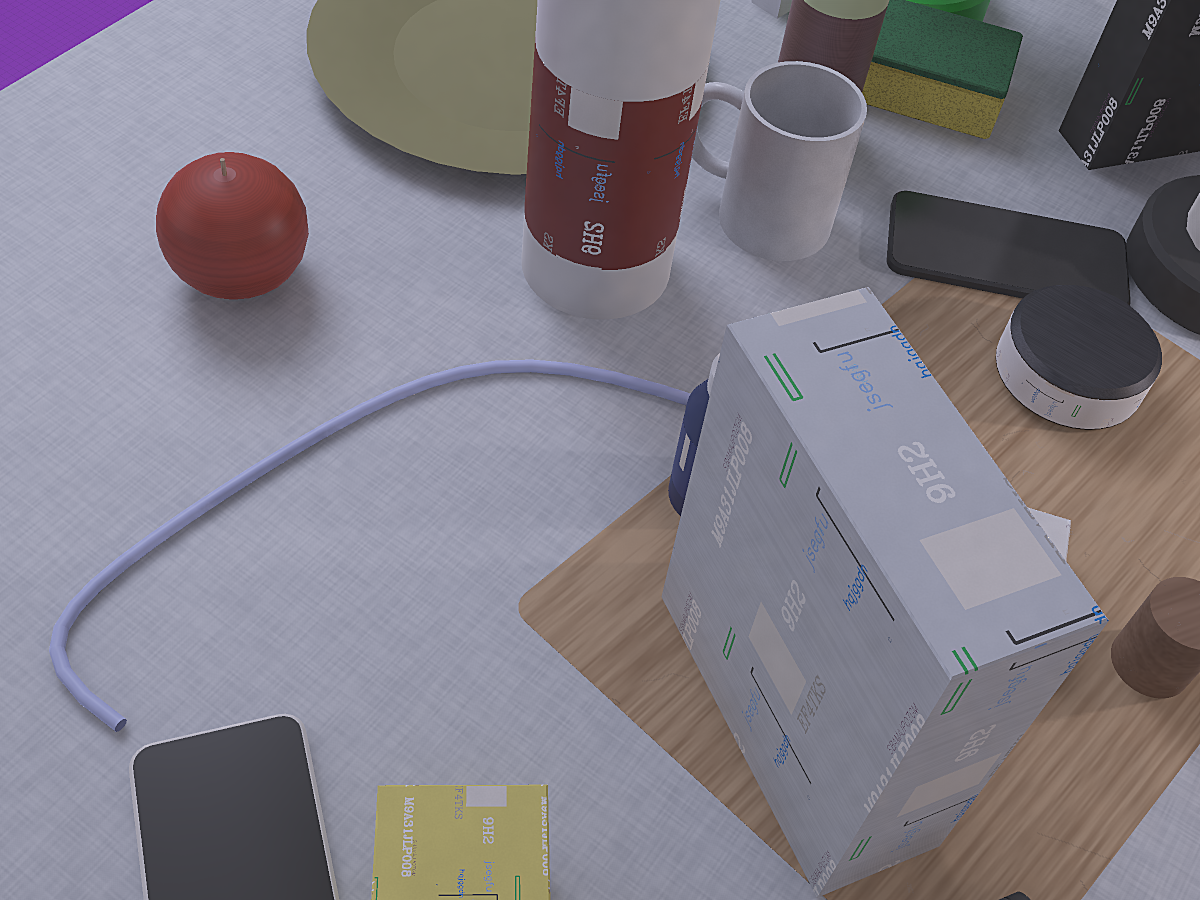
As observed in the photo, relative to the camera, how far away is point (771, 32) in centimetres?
97.2

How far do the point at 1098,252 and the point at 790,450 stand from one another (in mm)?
438

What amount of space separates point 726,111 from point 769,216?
0.14 m

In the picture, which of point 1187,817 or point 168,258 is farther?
point 168,258

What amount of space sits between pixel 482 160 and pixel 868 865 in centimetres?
47.1

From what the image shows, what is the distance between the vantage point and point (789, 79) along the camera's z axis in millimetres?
809

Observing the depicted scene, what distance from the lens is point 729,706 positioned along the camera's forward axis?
2.083 ft

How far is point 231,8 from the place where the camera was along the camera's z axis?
93.4 centimetres

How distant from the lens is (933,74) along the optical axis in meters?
0.90

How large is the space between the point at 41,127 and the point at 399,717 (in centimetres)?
45.8

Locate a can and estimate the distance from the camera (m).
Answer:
(1078,357), 0.759 m

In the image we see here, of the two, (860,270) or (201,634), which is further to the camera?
(860,270)

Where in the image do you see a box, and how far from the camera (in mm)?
[863, 588], 479 mm

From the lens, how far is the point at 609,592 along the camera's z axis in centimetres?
68.2

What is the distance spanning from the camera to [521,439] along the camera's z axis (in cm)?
73.5

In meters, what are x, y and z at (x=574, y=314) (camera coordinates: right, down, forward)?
(-0.015, -0.077, 0.791)

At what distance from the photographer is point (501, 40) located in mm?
932

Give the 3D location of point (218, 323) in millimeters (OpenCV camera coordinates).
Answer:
(-210, -70, 765)

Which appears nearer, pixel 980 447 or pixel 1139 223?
pixel 980 447
